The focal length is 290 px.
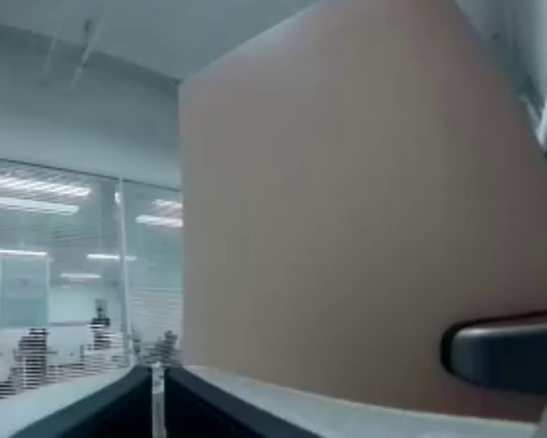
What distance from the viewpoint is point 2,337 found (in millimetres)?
1075

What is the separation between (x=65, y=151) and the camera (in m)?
1.708

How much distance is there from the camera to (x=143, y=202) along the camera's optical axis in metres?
2.122

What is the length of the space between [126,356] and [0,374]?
2.649ft

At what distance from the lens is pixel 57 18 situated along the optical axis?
1491 mm

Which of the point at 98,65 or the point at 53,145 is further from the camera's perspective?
the point at 98,65

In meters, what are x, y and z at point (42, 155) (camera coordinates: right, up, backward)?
(-1.523, 0.464, -1.551)

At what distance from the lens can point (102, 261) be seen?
170.8 centimetres

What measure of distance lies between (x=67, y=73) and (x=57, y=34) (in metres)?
0.451

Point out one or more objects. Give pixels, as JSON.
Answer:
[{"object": "box", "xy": [362, 202]}]

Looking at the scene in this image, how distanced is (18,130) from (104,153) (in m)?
0.677

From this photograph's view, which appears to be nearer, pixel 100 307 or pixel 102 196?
pixel 100 307

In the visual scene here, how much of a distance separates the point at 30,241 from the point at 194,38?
2.007 m

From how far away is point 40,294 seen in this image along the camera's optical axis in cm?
131.7

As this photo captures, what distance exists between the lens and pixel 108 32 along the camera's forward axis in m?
1.783

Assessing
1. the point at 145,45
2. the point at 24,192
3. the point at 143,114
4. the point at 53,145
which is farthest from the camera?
the point at 143,114

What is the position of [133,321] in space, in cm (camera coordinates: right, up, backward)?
(-88.7, -70.0, -173.6)

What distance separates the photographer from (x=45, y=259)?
140.7 centimetres
